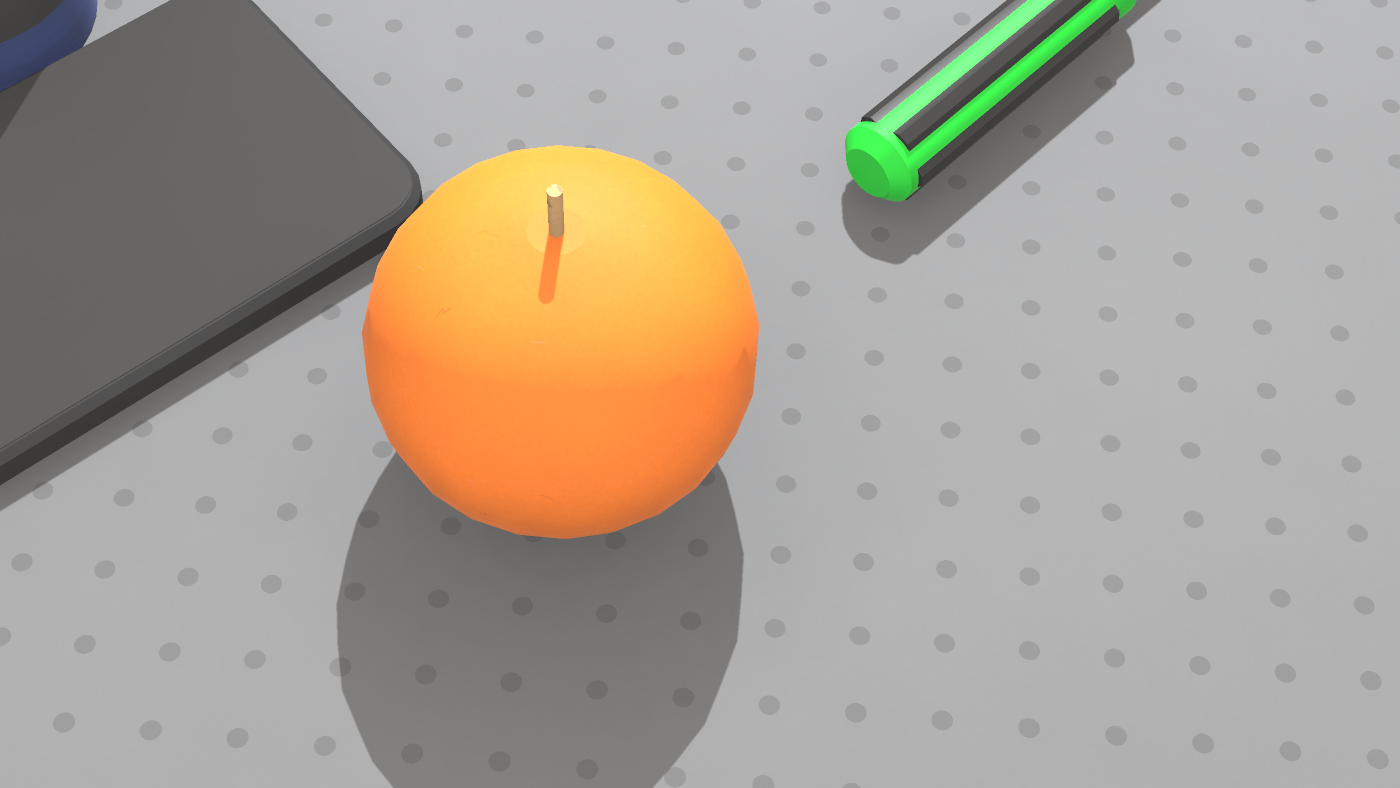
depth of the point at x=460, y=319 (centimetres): 34.8
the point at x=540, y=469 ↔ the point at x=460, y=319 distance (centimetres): 2.7
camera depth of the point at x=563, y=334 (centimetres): 34.5
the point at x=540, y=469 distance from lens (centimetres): 35.1
